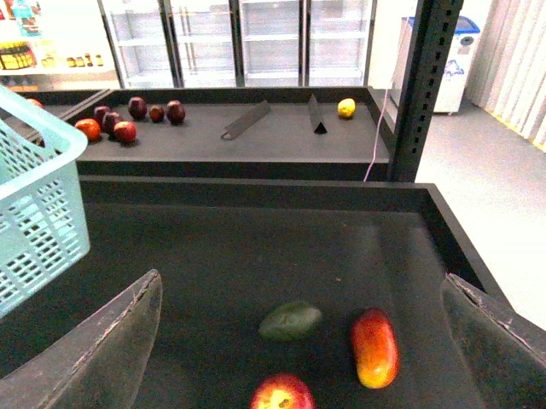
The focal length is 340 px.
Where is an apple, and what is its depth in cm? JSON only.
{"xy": [283, 391], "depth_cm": 40.1}
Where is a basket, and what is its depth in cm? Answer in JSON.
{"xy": [44, 238], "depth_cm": 38.3}
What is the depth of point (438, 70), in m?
0.646
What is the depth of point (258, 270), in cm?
65.1
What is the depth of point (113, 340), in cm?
7.3
